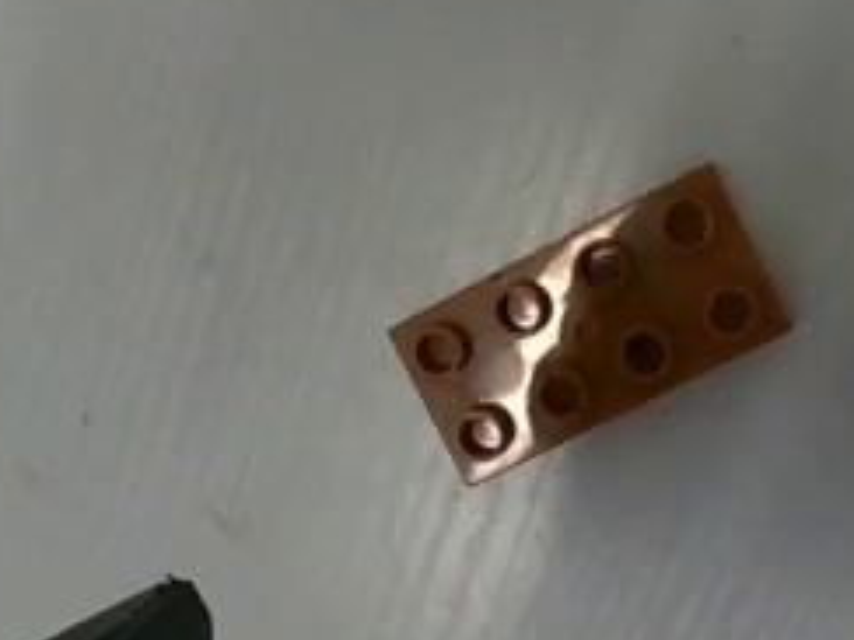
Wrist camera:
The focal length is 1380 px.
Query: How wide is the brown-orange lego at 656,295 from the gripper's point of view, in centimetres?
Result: Close to 3.1 cm.
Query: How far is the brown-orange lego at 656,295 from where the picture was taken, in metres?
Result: It's roughly 0.232 m from the lens.
